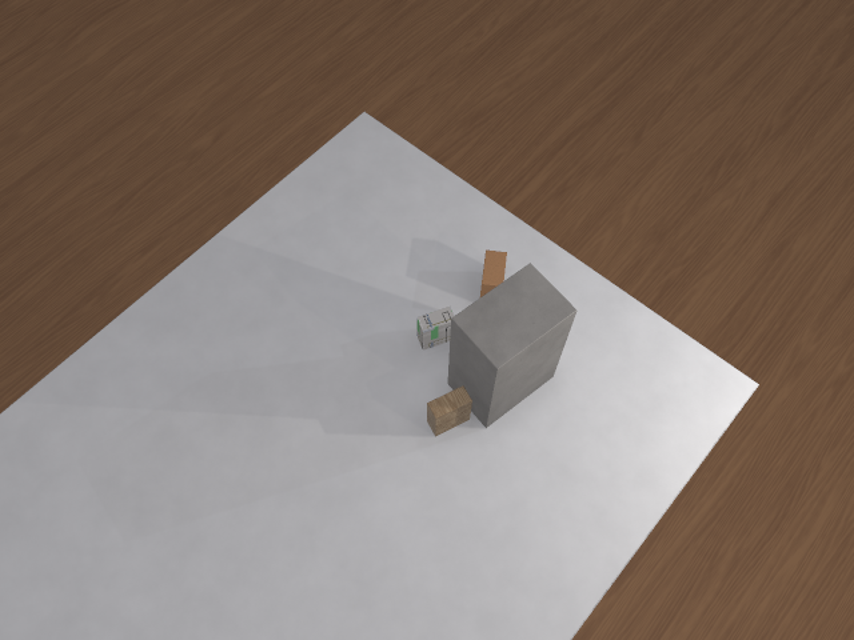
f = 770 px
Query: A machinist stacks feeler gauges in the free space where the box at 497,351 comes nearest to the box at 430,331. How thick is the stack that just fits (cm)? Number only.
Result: 5.0
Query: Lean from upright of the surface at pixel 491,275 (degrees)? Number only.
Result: 90
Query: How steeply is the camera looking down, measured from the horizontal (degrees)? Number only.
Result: 62
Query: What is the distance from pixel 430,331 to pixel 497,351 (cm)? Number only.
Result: 20.3
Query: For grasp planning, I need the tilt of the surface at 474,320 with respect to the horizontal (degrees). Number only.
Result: 0
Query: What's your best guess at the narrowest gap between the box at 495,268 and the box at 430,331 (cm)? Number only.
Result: 6.0
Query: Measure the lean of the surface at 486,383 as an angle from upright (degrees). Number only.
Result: 0
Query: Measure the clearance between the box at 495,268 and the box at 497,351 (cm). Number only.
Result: 5.2
